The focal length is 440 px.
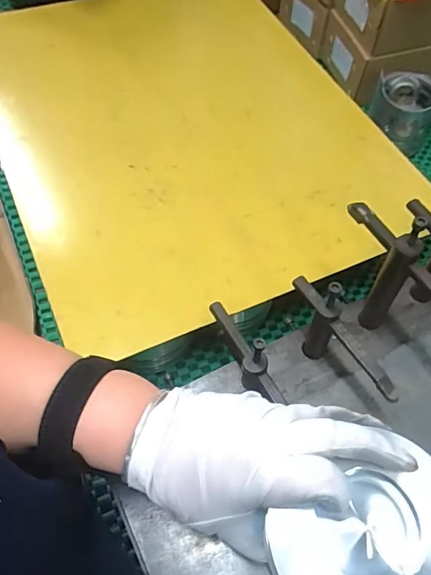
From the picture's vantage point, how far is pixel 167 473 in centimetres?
25.0

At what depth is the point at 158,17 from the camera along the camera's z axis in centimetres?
79.2

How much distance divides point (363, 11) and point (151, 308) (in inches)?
24.61

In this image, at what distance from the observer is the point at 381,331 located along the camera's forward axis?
0.41 meters

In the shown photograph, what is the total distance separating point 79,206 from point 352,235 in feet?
1.10

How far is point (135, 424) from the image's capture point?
0.27 metres

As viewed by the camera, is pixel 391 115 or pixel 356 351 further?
pixel 391 115

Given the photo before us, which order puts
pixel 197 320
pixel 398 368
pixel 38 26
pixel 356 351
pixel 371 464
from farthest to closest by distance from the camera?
pixel 38 26 → pixel 197 320 → pixel 398 368 → pixel 356 351 → pixel 371 464

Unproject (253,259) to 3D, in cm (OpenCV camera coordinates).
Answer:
(4.5, -3.1, 51.3)

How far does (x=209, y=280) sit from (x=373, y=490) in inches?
11.60

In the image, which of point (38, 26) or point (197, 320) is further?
point (38, 26)

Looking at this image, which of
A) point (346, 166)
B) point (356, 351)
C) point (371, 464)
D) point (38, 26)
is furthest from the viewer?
point (38, 26)

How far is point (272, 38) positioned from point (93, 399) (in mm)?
702

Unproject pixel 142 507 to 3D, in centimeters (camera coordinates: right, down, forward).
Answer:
(-5.5, 16.9, 32.9)

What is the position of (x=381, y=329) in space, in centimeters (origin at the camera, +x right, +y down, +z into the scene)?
(16.2, 4.1, 41.6)

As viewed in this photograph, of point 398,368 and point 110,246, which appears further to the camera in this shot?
point 110,246

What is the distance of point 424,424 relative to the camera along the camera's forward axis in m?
0.35

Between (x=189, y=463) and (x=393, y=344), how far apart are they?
0.802ft

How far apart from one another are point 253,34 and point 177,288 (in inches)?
19.94

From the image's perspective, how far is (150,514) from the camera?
12.84 inches

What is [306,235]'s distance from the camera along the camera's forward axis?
53.9cm

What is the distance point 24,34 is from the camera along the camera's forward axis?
784mm

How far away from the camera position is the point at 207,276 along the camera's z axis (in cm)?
49.9
